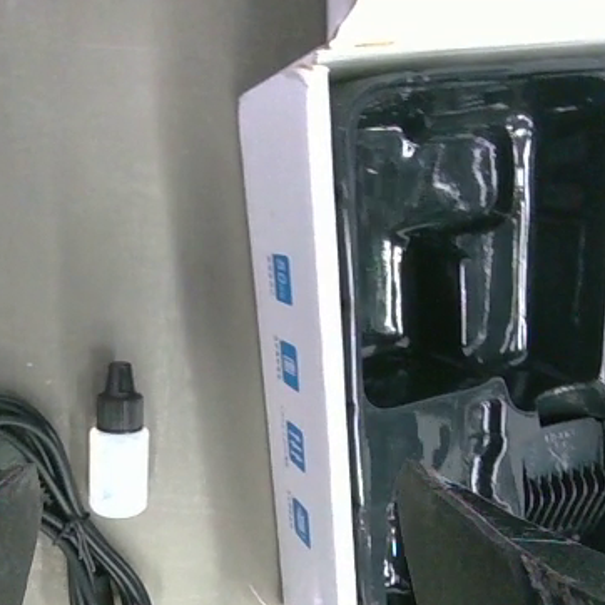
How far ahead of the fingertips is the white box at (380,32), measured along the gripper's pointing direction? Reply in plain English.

The fingertips would draw even with the white box at (380,32) after a forward move of 96 mm.

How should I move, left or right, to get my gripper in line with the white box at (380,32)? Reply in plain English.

To line up with the white box at (380,32), the gripper must shift right.

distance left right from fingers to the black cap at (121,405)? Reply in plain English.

The left-right offset of the black cap at (121,405) with respect to the end effector is 33 mm left.

